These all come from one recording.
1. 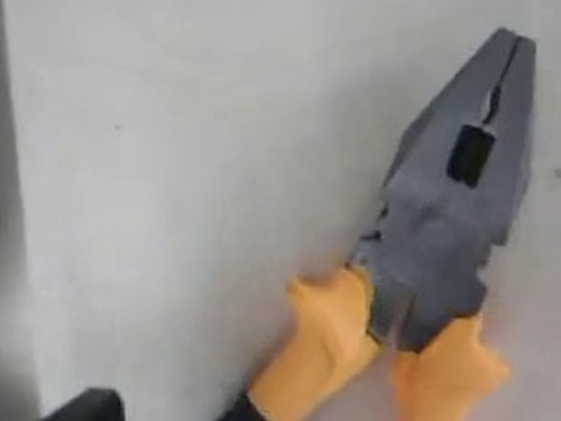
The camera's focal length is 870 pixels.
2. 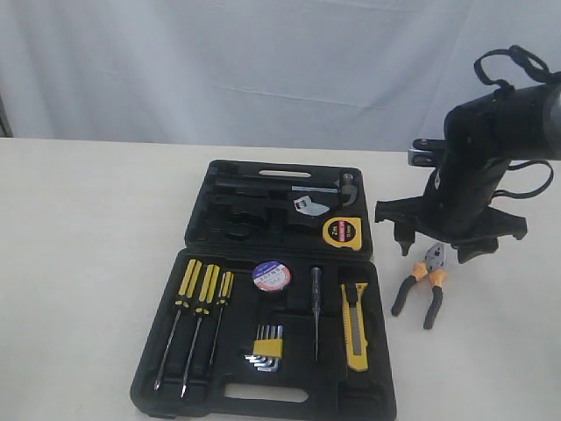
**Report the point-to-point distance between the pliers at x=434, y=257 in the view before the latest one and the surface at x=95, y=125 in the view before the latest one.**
About 7.3 centimetres apart.

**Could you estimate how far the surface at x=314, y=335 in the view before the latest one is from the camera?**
About 16.5 centimetres.

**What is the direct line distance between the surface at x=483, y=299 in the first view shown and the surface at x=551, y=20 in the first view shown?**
About 6.0 centimetres apart.

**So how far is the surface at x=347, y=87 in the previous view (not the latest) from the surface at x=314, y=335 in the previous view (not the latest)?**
It comes to 5.2 centimetres.

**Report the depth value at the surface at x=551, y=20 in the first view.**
Approximately 17.9 centimetres.

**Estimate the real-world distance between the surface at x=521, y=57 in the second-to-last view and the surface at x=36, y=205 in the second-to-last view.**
It comes to 10.1 centimetres.

